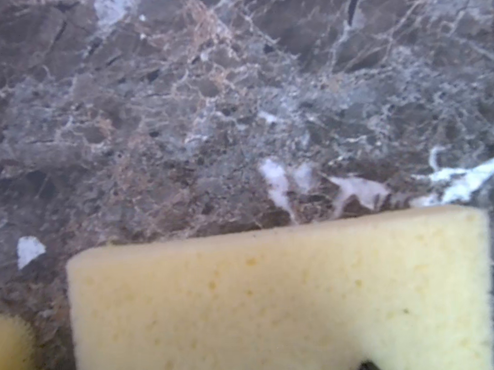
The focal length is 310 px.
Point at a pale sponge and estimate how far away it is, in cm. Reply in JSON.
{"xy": [280, 317], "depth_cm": 8.0}
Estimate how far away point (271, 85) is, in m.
0.100
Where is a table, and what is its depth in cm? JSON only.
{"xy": [214, 95], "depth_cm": 10.0}
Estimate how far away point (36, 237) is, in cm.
10.0
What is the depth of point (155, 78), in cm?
9.9
